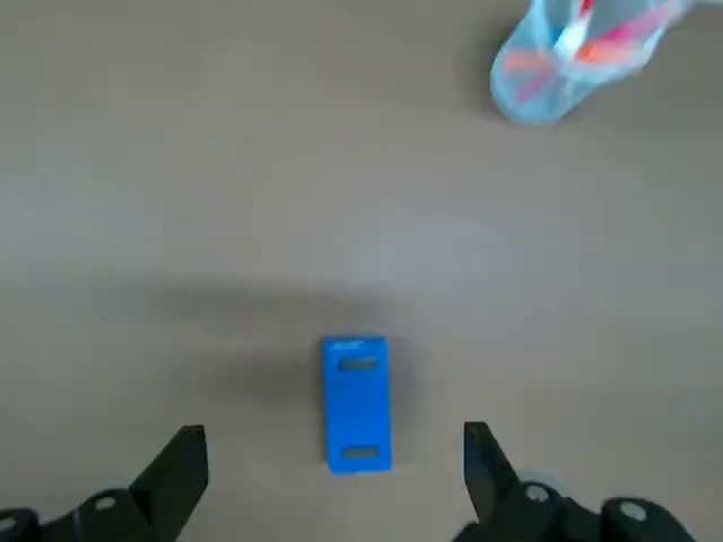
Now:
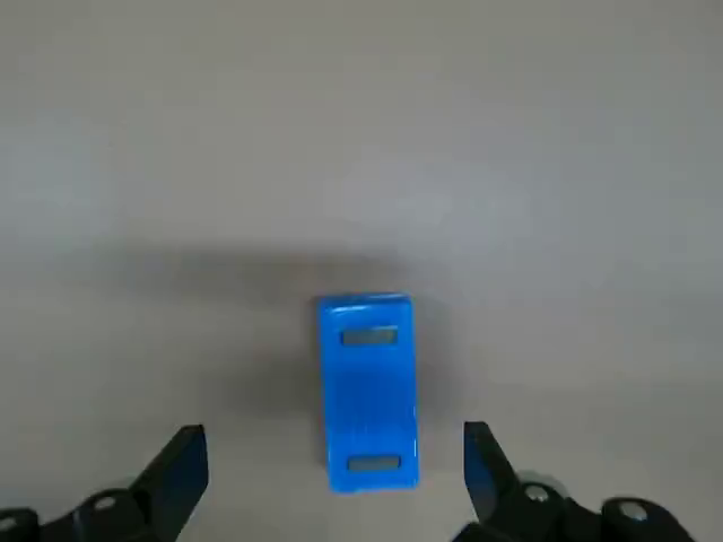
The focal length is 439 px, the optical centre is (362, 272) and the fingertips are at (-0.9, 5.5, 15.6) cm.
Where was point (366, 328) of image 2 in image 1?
[355, 360]
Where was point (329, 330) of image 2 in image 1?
[330, 360]
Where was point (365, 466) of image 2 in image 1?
[355, 455]
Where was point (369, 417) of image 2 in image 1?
[358, 419]
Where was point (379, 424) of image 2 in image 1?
[364, 424]
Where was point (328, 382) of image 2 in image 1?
[328, 395]
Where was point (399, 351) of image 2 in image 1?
[378, 375]
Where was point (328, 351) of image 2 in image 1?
[329, 375]
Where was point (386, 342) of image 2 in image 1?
[368, 369]
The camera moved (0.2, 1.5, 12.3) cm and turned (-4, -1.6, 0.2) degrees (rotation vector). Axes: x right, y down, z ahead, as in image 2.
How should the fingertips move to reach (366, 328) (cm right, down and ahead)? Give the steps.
Match in image 1: (355, 360)
Lens distortion: small
With the camera's turn undone = (355, 360) rotated by (4, 1.6, -0.2) degrees = (368, 329)
Shift in x = 368 - 366 = 2 px, too small to triangulate
Estimated depth ~ 24.2 cm
Right of the camera = (x - centre x) * depth / focal length = (366 - 362) * 24.2 / 439 = 0.2 cm
Down from the camera = (y - centre y) * depth / focal length = (328 - 272) * 24.2 / 439 = 3.1 cm
Offset = (right, down, depth) - fingertips = (0.2, 3.1, 24.2) - (-0.9, 5.5, 15.6) = (1.1, -2.4, 8.6) cm
Would closing now pinch that exact spot? no
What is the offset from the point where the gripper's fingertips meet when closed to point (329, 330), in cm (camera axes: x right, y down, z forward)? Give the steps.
Match in image 1: (330, 360)
Lens distortion: small, but there's too little parallax to triangulate reliably
Estimated depth ~ 24.1 cm
Right of the camera = (x - centre x) * depth / focal length = (329 - 362) * 24.1 / 439 = -1.8 cm
Down from the camera = (y - centre y) * depth / focal length = (330 - 272) * 24.1 / 439 = 3.2 cm
Offset = (right, down, depth) - fingertips = (-1.8, 3.2, 24.1) - (-0.9, 5.5, 15.6) = (-0.9, -2.3, 8.5) cm
Would closing now pinch that exact spot? no
